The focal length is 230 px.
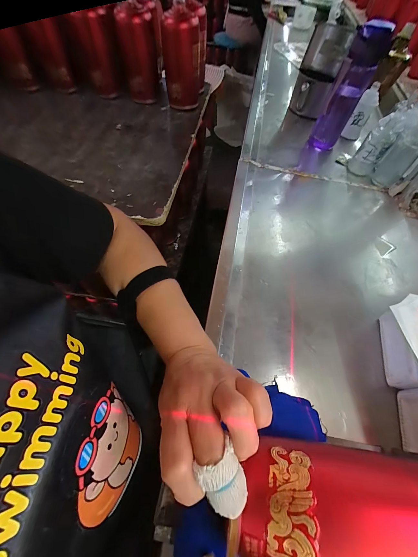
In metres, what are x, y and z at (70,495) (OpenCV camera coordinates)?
(-0.109, 0.171, 0.183)

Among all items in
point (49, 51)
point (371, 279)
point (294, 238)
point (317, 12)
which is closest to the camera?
point (371, 279)

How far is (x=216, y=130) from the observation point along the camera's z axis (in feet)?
5.687

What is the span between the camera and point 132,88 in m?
0.549

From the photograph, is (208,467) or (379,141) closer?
(208,467)

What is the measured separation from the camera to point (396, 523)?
152 mm

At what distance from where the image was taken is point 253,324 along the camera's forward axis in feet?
1.121

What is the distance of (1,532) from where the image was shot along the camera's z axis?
14.2cm

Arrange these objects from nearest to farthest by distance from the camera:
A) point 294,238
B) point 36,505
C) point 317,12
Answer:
point 36,505, point 294,238, point 317,12

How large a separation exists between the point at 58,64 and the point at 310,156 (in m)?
0.665

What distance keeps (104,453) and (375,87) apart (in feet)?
2.831

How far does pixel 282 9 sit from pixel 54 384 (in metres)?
1.611

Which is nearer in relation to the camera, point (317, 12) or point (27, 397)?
point (27, 397)

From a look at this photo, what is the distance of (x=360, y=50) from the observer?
1.504 ft

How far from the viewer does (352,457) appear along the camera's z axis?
18.2cm

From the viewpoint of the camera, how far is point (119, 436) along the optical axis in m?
0.237

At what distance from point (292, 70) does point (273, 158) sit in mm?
1010

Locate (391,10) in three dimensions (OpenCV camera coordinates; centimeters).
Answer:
(73.7, -108.4, 94.0)

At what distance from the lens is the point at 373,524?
0.153m

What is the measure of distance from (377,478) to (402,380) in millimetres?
170

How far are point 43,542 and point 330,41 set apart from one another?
946 millimetres

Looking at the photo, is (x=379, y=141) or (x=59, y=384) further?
(x=379, y=141)

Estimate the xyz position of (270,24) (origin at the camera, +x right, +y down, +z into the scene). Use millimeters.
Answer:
(253, -1051, 961)
